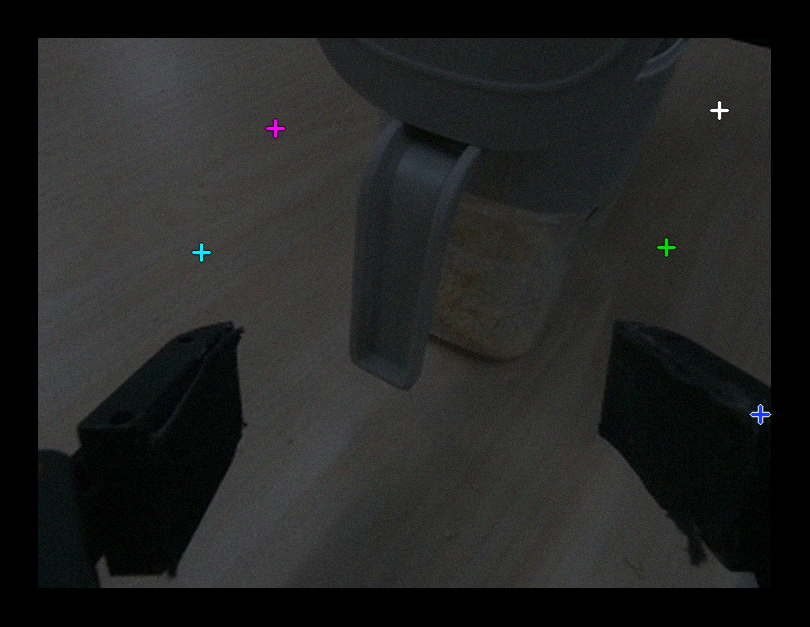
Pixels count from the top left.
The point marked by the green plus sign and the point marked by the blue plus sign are 195 mm apart.
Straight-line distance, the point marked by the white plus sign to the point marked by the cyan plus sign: 338 mm.
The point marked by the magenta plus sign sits 290 mm from the camera.
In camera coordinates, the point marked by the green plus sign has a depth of 238 mm.
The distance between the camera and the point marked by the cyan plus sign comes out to 216 mm.
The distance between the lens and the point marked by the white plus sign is 335 mm.
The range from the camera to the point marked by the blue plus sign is 65 mm.
